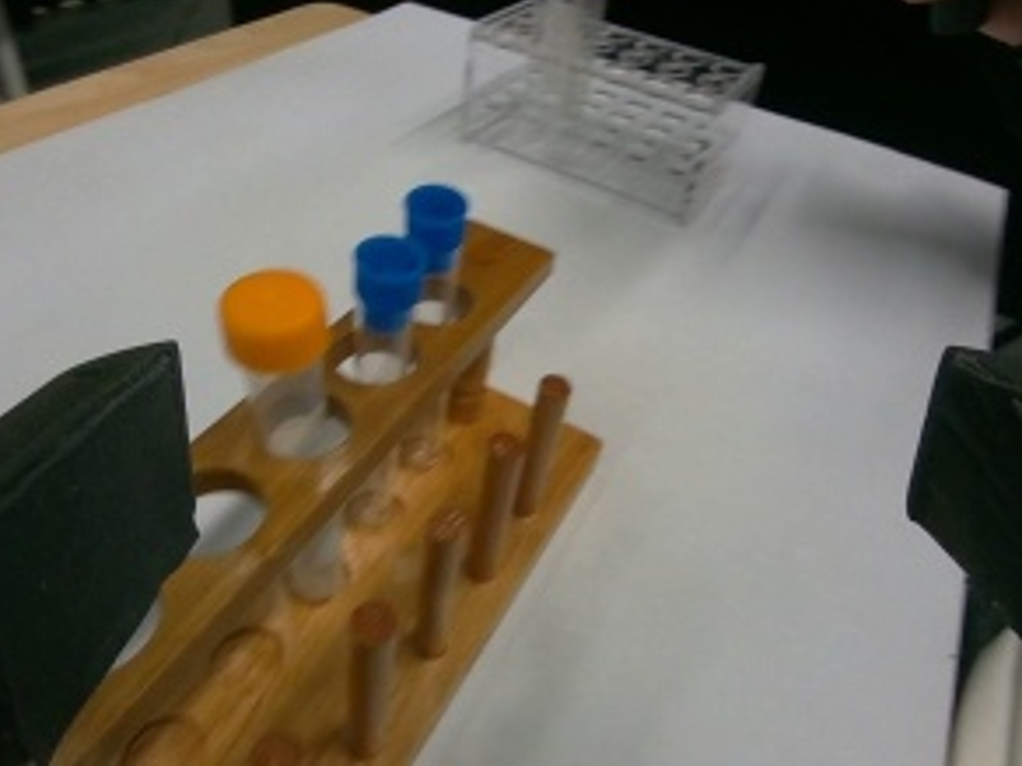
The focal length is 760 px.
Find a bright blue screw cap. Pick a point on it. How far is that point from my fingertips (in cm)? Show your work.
Where the fingertips would meet: at (544, 397), depth ~ 11.4 cm
Bright blue screw cap: at (435, 201), depth ~ 19.3 cm
Forward = object depth - fingertip depth = 19.3 - 11.4 = 7.9 cm
Right of the fingertips ~ -2.1 cm
Down from the fingertips ~ -4.5 cm
Total distance = sqrt(forward**2 + right**2 + down**2) = sqrt(7.9**2 + (-2.1)**2 + (-4.5)**2) = 9.3 cm
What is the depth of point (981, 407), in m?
0.078
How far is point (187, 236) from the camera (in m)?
0.379
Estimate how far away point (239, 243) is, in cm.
37.8
